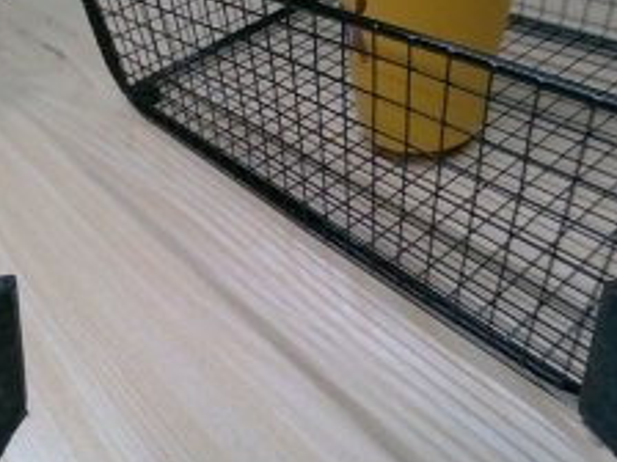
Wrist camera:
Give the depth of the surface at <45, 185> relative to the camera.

Depth: 0.32 m.

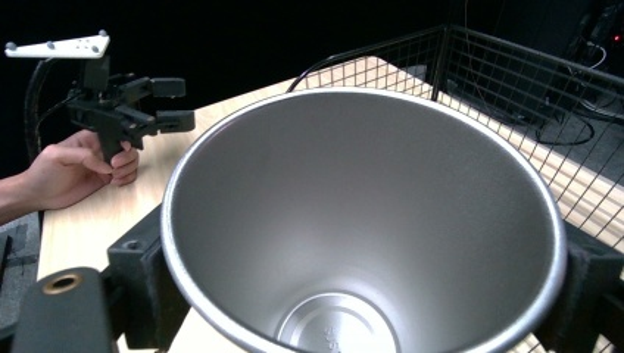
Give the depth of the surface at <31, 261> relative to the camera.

Depth: 1.14 m.

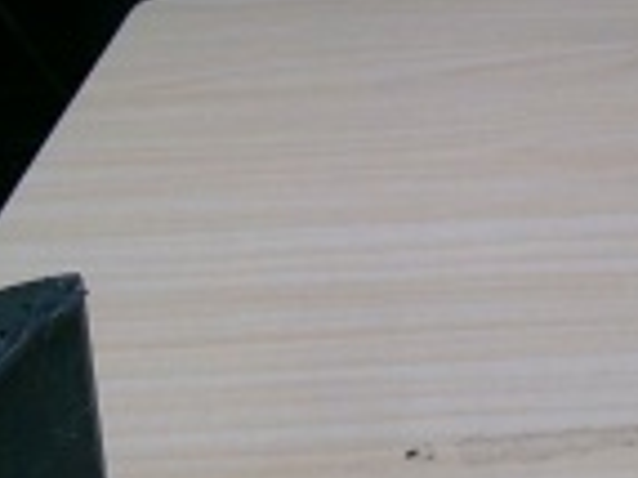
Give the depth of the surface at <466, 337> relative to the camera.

Depth: 0.24 m.

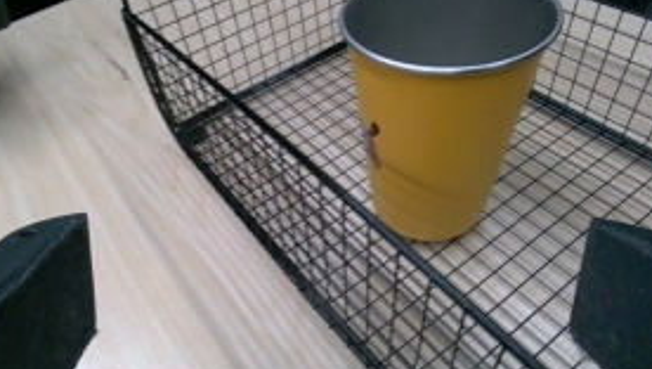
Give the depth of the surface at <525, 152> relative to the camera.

Depth: 0.32 m.

